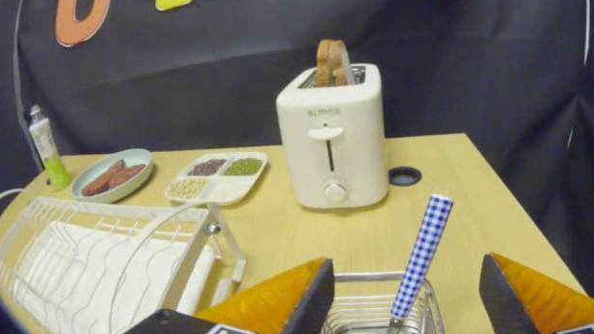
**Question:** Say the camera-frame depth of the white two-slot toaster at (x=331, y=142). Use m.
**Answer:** around 0.333 m

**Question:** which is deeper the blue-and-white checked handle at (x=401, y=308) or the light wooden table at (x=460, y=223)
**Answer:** the light wooden table

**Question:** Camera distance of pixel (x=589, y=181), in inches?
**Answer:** around 18.9 in

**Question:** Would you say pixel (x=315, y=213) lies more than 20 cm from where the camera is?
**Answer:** yes

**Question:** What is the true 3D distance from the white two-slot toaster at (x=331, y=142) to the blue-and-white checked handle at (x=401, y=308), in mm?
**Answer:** around 229 mm

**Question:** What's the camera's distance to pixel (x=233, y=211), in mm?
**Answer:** around 443 mm

